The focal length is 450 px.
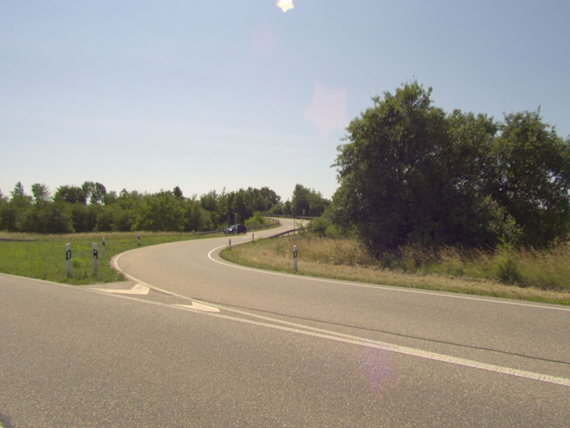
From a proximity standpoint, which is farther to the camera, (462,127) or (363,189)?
(462,127)

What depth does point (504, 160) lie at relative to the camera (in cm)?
2144

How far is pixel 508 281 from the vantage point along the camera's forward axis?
1416cm

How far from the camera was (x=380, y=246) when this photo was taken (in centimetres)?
2083

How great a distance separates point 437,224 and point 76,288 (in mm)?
16997

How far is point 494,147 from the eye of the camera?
71.6ft

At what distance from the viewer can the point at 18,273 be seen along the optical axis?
15.0m

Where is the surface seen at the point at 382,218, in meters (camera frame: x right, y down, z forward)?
(4.74, 0.22, 21.86)

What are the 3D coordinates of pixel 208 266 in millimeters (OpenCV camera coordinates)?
(-3432, 2308, 20384)

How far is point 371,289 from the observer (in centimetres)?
1170

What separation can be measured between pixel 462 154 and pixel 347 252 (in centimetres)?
863

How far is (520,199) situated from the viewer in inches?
859

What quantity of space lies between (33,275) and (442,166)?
16911 millimetres

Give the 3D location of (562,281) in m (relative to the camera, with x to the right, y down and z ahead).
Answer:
(8.12, 1.91, 12.96)

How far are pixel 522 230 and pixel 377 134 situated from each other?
7.88 m

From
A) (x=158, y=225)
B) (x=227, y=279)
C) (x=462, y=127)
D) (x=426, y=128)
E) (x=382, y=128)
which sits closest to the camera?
(x=227, y=279)

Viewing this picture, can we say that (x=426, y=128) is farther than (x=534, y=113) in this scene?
No

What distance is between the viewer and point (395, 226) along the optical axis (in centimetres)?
2100

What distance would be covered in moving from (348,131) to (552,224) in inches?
438

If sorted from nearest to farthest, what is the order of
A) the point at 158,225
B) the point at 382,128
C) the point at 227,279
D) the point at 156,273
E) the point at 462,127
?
1. the point at 227,279
2. the point at 156,273
3. the point at 382,128
4. the point at 462,127
5. the point at 158,225

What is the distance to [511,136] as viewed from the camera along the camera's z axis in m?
21.3

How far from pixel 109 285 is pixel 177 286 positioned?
1736mm

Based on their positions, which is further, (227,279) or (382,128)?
(382,128)
